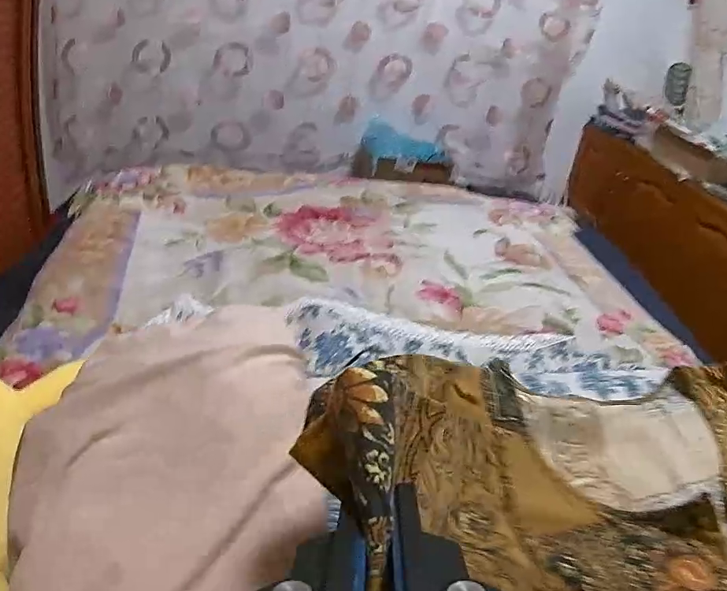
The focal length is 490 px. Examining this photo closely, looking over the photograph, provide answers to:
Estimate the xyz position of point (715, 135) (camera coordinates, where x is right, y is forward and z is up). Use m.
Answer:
(1.488, 1.613, 0.764)

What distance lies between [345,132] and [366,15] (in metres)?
0.512

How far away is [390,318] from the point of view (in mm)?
788

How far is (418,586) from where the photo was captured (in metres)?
0.073

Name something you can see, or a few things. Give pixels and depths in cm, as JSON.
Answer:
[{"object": "wooden dresser", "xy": [724, 268], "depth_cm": 132.0}, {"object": "beige cushion", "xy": [165, 473], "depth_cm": 16.6}]

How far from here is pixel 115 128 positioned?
1716 millimetres

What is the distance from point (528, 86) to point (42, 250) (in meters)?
1.919

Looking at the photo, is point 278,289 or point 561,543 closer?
point 561,543

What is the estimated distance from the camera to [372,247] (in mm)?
1066

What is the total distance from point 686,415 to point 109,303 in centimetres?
76.3

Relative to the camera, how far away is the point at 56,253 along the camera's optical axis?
78.2 cm

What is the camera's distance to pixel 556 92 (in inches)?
76.06

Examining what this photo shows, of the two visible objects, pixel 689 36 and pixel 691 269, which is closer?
pixel 691 269

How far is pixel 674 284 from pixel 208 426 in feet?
6.062

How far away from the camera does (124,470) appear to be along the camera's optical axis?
0.545 ft

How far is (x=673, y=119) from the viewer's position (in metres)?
1.579

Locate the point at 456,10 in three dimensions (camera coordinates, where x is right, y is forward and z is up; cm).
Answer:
(36.0, 172.4, 118.8)

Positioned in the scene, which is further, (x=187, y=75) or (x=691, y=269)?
(x=187, y=75)
